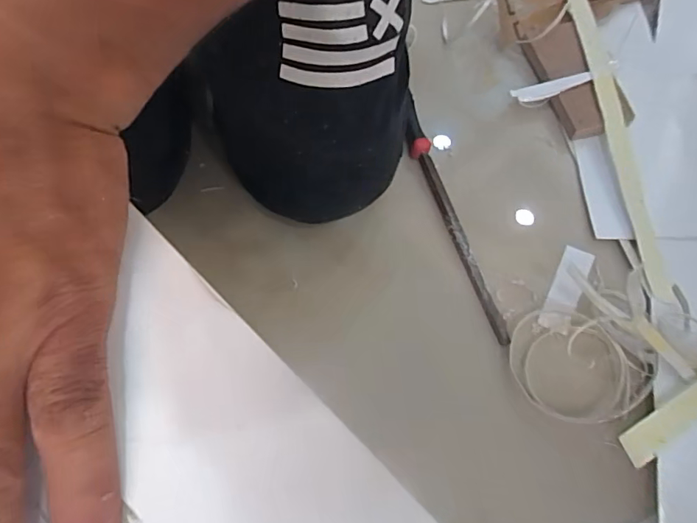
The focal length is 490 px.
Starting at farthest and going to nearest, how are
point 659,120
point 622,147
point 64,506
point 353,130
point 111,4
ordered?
point 659,120, point 622,147, point 353,130, point 111,4, point 64,506

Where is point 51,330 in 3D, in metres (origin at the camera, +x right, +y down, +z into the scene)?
(-0.073, 0.017, 0.121)

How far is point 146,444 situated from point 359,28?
29.7 centimetres

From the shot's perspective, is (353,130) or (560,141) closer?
(353,130)

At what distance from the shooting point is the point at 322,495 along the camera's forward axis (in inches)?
4.99

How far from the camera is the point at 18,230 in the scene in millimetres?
120

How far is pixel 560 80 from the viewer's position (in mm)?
524

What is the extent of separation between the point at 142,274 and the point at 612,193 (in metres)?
0.47

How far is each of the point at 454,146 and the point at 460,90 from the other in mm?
69

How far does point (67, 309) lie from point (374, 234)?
0.35 meters

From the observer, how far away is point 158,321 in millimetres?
145

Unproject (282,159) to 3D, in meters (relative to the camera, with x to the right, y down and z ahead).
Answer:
(-0.051, -0.079, 0.382)

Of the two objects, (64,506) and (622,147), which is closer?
(64,506)

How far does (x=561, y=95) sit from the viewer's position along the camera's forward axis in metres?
0.52

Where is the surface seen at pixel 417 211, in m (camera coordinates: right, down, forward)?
(0.067, -0.049, 0.481)

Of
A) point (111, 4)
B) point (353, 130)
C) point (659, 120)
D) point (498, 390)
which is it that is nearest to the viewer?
point (111, 4)

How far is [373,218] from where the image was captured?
18.33 inches

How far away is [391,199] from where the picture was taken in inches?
18.84

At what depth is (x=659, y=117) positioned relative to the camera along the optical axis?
857 millimetres

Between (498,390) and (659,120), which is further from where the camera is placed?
(659,120)

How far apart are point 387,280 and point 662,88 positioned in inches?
30.44

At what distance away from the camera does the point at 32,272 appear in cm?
11.9

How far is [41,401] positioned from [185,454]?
1.48 inches
